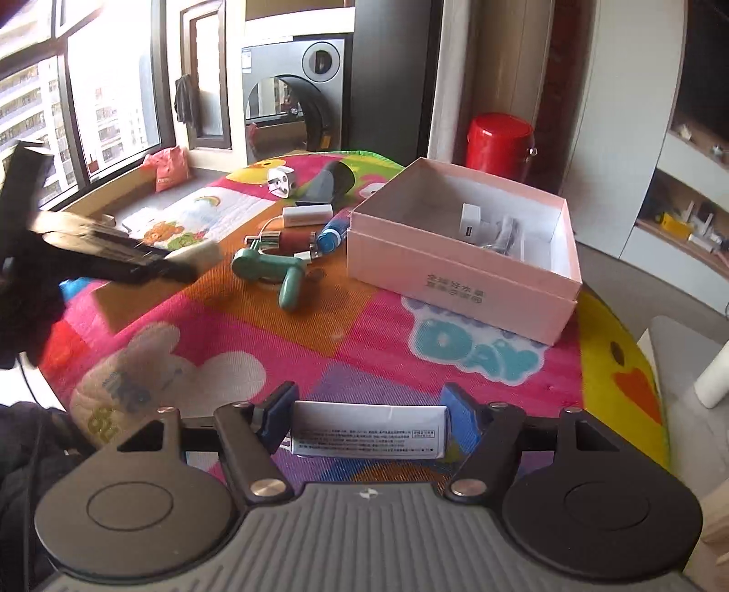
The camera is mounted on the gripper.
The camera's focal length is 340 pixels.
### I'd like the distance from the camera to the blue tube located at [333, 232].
36.2cm

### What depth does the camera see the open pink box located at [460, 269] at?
27.3cm

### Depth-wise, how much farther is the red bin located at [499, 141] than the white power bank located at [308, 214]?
64.3cm

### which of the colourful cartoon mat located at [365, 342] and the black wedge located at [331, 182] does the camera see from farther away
the black wedge

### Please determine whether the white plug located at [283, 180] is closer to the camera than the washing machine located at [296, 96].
yes

